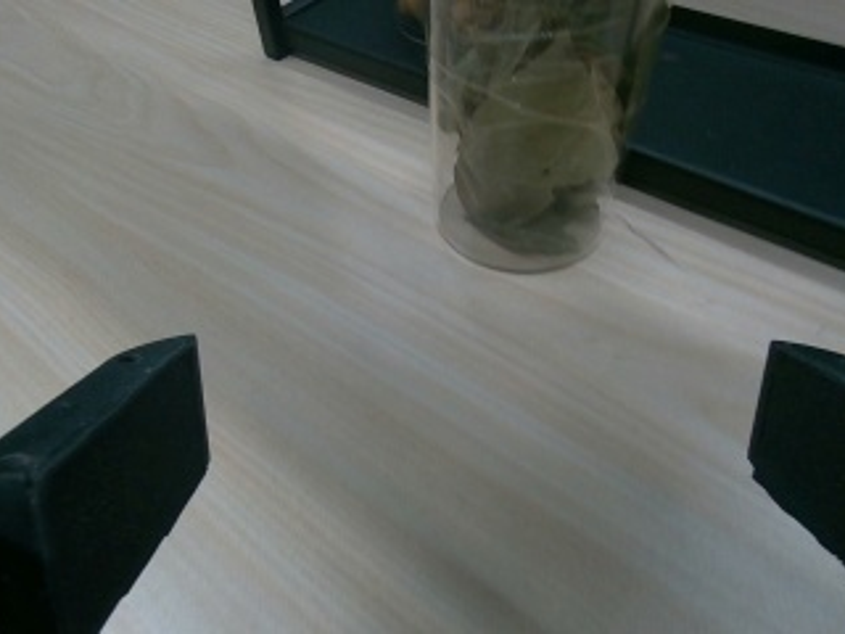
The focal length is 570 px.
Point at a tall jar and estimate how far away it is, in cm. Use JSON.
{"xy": [540, 62], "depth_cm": 14.7}
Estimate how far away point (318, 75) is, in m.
0.29
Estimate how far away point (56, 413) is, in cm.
6.4
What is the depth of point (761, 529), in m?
0.15
